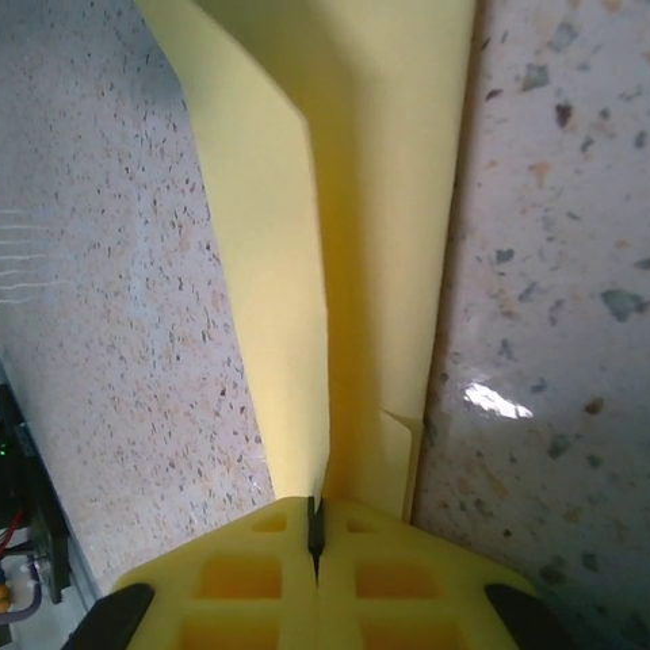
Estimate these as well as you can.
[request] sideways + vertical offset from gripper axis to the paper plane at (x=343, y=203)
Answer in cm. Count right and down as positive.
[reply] (0.3, -5.4)
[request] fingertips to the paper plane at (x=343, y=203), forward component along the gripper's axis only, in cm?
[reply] 1.3
